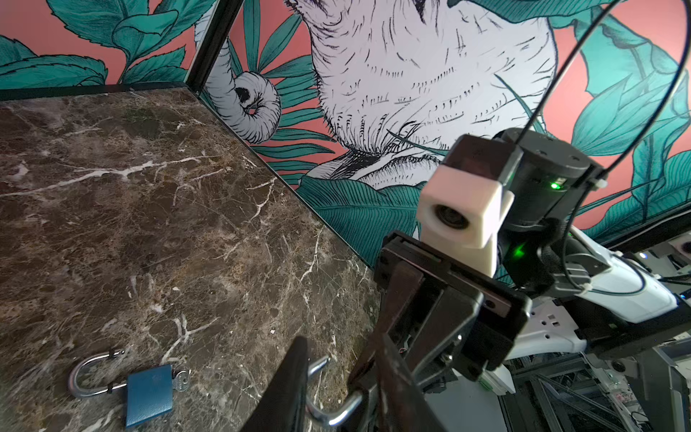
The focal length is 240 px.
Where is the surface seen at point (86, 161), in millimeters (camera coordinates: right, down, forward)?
(-364, -62, 349)

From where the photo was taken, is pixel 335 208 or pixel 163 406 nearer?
pixel 163 406

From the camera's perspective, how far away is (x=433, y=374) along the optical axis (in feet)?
0.520

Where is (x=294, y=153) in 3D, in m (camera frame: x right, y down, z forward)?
(-0.124, -0.144, 0.687)

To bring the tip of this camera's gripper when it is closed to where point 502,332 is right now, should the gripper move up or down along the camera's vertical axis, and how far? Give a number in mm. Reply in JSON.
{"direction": "down", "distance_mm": 23}

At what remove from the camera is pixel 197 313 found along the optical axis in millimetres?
339

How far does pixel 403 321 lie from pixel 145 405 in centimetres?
28.5

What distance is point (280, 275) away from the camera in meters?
0.472

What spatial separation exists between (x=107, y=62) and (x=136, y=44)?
2.47 inches

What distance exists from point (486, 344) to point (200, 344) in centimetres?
33.4

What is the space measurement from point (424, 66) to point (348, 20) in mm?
188

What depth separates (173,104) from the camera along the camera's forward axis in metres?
0.531

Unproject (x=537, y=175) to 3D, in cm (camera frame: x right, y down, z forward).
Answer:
(14.0, -2.1, 17.1)

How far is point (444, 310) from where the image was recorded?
0.145m

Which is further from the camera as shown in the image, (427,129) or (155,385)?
(427,129)

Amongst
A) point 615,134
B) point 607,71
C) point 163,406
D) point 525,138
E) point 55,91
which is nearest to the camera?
point 525,138

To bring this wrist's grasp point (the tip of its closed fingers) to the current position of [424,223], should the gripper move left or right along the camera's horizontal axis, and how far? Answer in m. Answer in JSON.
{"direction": "right", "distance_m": 0.048}

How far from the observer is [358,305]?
22.73 inches

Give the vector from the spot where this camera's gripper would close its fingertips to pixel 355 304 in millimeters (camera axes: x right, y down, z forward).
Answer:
(40, 161, 480)

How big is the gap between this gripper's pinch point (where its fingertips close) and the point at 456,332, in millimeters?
84

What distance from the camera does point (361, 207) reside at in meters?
0.708

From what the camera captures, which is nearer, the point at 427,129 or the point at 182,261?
the point at 182,261

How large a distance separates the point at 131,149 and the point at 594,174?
584 mm

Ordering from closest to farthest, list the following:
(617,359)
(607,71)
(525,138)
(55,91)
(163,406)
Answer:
(525,138) < (163,406) < (617,359) < (55,91) < (607,71)

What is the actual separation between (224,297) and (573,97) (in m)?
0.737

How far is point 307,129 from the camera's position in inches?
25.49

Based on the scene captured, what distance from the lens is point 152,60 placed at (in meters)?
0.517
